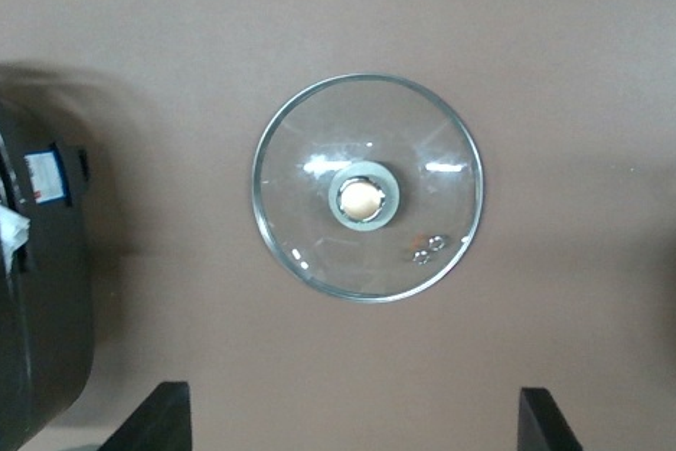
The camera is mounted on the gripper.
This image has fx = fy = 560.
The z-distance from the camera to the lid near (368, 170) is 543mm.
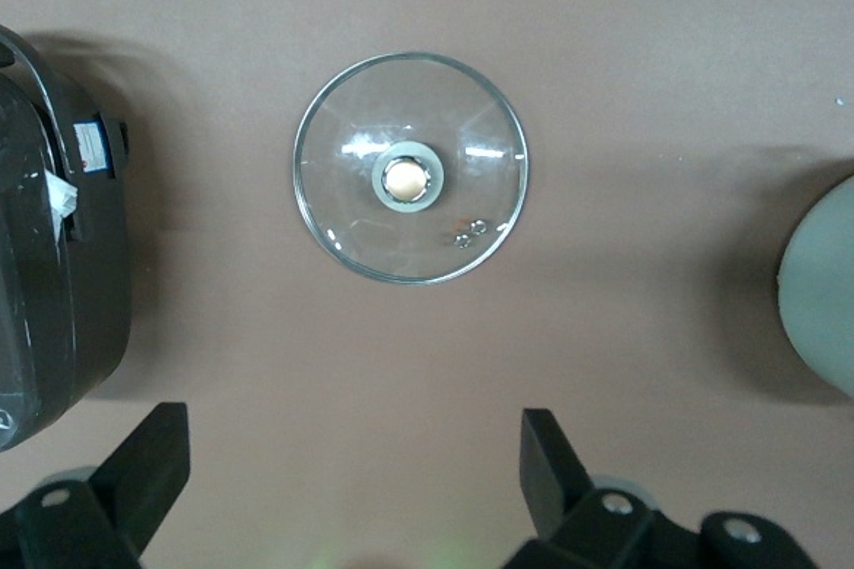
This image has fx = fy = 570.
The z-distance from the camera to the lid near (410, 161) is 530mm.
